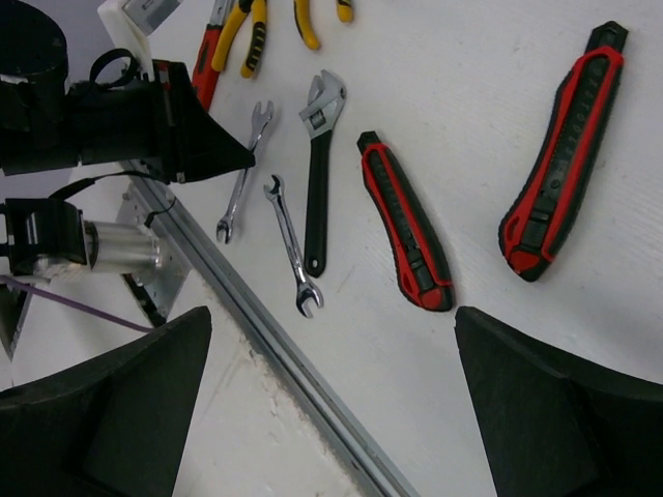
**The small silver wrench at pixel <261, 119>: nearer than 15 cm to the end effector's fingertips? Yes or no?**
no

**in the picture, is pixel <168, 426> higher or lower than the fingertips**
lower

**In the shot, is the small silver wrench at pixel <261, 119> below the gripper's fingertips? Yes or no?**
no

